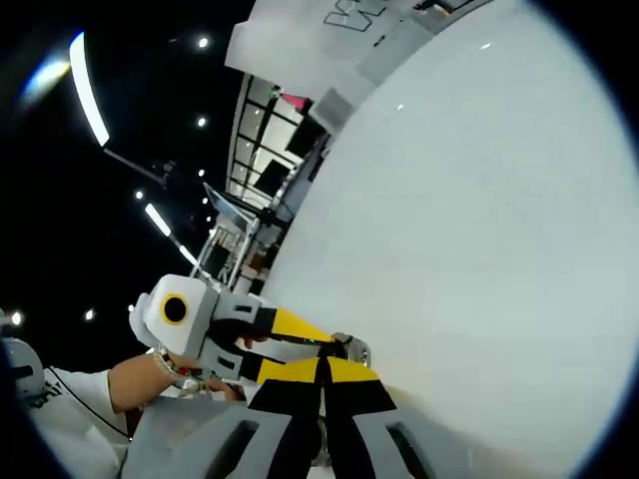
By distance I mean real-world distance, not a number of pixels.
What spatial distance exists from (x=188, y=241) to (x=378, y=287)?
5465 millimetres

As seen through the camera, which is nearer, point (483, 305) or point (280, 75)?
point (483, 305)

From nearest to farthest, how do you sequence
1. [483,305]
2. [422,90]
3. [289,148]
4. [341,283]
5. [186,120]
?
1. [483,305]
2. [341,283]
3. [422,90]
4. [186,120]
5. [289,148]

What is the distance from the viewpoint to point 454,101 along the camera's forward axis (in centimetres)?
16.4

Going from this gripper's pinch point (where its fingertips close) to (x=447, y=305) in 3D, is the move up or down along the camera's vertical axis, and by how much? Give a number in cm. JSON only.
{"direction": "up", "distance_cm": 3.3}

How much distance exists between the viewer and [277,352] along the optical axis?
0.28m

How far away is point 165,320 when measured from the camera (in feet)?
0.45

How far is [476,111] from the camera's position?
0.12m

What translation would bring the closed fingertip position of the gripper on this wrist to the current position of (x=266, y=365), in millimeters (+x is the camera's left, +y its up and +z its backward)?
(46, -21, -11)

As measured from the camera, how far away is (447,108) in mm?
173

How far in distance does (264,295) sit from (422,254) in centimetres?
50.2

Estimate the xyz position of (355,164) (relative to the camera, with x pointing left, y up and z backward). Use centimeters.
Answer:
(-6.8, 18.1, -39.4)

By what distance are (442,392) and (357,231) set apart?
19.4 centimetres

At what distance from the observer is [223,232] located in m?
5.10

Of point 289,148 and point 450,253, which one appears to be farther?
point 289,148

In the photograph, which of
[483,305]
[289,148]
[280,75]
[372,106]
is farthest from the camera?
[289,148]

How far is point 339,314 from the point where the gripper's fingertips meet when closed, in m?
0.07

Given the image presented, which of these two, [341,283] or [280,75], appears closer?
[341,283]

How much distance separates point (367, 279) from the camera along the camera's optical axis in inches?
7.06

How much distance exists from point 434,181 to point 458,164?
0.090 feet

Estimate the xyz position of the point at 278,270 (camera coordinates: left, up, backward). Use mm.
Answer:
(118, -45, -551)

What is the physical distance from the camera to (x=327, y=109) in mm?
1344

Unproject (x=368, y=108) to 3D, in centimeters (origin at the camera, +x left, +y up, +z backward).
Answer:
(-17.3, 54.3, -63.5)

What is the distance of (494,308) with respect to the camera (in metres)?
0.07

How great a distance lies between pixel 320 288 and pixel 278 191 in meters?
2.68

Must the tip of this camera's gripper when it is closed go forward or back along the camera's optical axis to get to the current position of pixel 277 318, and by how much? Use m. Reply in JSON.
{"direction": "forward", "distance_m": 0.030}

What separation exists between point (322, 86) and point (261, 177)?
144.0 centimetres
